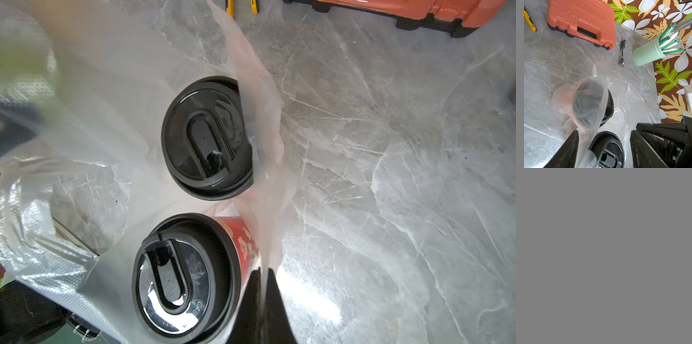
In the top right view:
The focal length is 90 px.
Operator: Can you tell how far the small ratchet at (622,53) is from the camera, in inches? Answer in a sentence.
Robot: From where the picture was taken, the small ratchet at (622,53) is about 19.9 inches away.
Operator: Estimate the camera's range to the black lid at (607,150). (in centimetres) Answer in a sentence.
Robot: The black lid at (607,150) appears at a camera distance of 17.3 centimetres.
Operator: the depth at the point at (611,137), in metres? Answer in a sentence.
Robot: Measured from the camera, the point at (611,137) is 0.193 metres away.
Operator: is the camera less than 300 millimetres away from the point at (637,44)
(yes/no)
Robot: No.
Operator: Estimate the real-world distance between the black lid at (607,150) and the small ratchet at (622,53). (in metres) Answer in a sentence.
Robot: From the black lid at (607,150) to the small ratchet at (622,53) it is 0.434 metres.
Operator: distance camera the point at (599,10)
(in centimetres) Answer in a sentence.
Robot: From where the picture was taken, the point at (599,10) is about 39.1 centimetres away.
